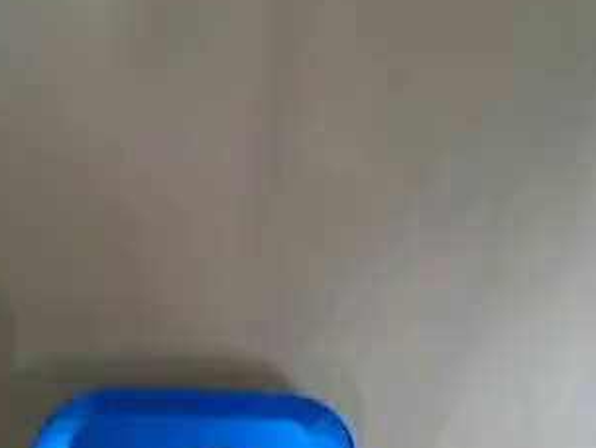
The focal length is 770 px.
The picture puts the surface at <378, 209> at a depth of 21.9 cm.
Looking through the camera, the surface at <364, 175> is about 21.6 cm away.
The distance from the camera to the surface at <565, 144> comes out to 23.7 cm.
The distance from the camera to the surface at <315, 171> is 21.2 cm.
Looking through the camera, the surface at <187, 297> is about 20.3 cm away.
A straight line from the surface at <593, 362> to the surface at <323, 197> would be 10.8 cm long.
